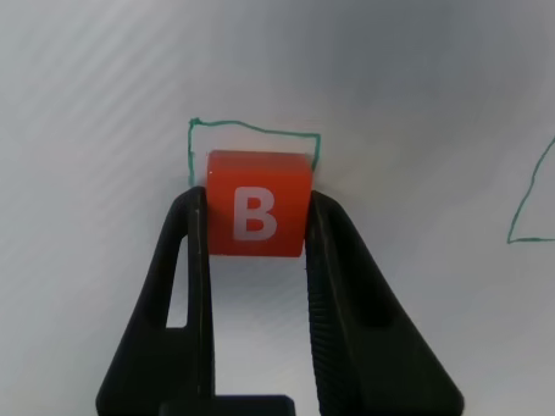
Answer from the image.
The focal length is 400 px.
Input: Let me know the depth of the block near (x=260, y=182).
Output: 0.110 metres
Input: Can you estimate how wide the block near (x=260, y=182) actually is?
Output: 0.029 metres
